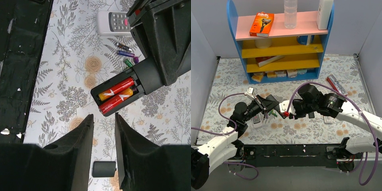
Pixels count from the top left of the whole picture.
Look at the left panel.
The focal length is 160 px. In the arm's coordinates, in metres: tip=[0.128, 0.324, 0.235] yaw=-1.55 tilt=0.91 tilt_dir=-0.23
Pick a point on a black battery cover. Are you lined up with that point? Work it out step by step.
Black battery cover: pixel (104, 168)
Where the gripper would land if lowered straight down: (75, 105)
Offset right in the picture ≈ 0.069 m
Offset up in the picture ≈ -0.155 m
Picture right, in the arm's axes = (cos(yaw), sin(yaw)) = (cos(-1.55), sin(-1.55)) = (0.021, -1.000)
Picture up, in the arm's axes = (-sin(yaw), cos(yaw)) = (1.000, 0.021)
Move = offset right × picture right + offset up × picture up = 0.069 × (0.021, -1.000) + (-0.155) × (1.000, 0.021) = (-0.154, -0.072) m
Goal = tip + move = (0.128, 0.324) + (-0.154, -0.072) = (-0.026, 0.252) m
Distance to move = √((-0.154)² + (-0.072)²) = 0.170 m
Lined up (within 0.02 m)? 0.170 ≥ 0.02, so no
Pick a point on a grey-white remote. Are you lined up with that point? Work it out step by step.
Grey-white remote: pixel (112, 18)
Where the gripper would land if lowered straight down: (75, 105)
Offset right in the picture ≈ 0.081 m
Offset up in the picture ≈ 0.201 m
Picture right, in the arm's axes = (cos(yaw), sin(yaw)) = (cos(-1.55), sin(-1.55)) = (0.021, -1.000)
Picture up, in the arm's axes = (-sin(yaw), cos(yaw)) = (1.000, 0.021)
Move = offset right × picture right + offset up × picture up = 0.081 × (0.021, -1.000) + 0.201 × (1.000, 0.021) = (0.203, -0.077) m
Goal = tip + move = (0.128, 0.324) + (0.203, -0.077) = (0.331, 0.247) m
Distance to move = √(0.203² + (-0.077)²) = 0.217 m
Lined up (within 0.02 m)? 0.217 ≥ 0.02, so no
